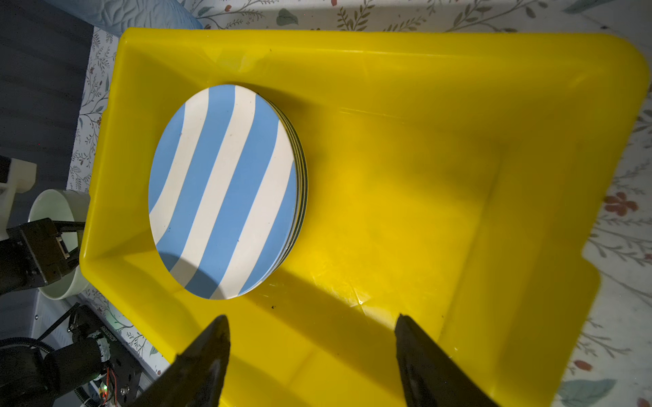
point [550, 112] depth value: 112 millimetres
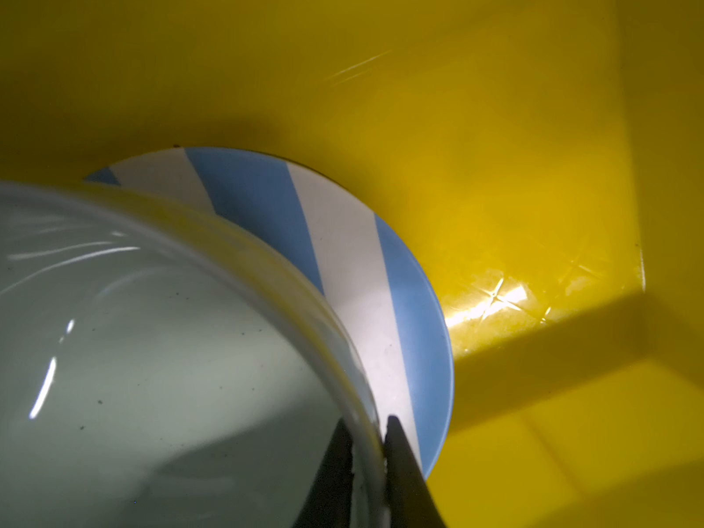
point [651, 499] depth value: 130 millimetres
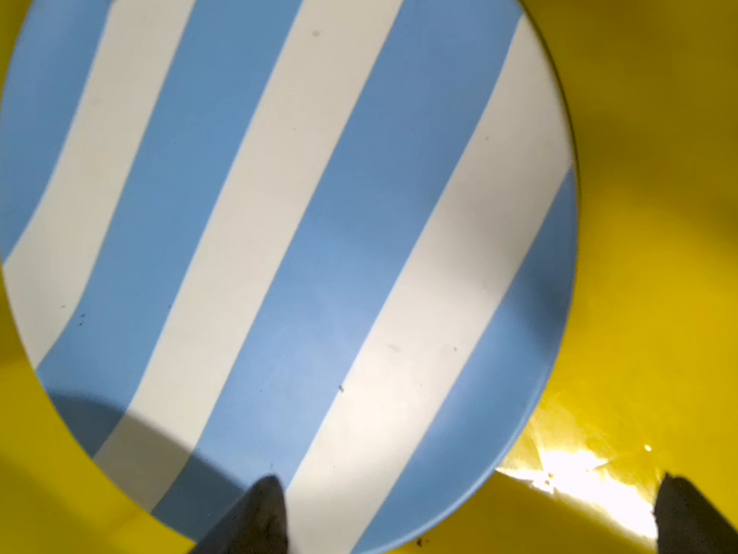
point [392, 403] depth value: 159 millimetres
